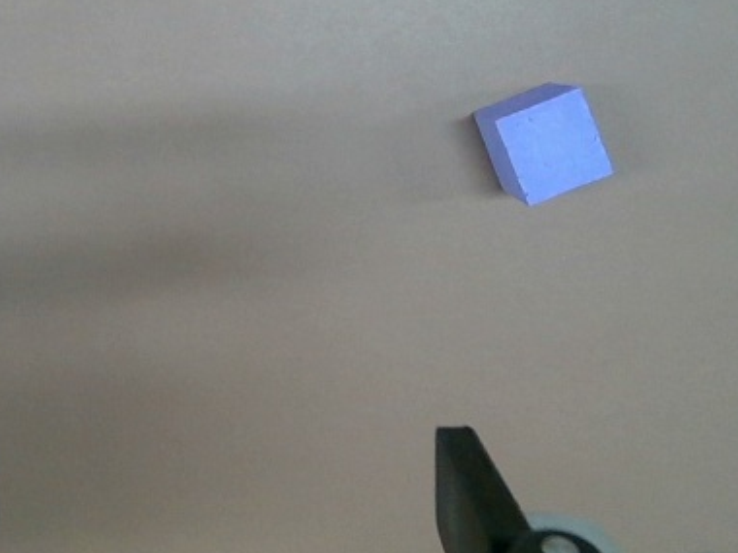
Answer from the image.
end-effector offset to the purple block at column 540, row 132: right 0.19 meters; up 0.04 meters; forward 0.32 meters
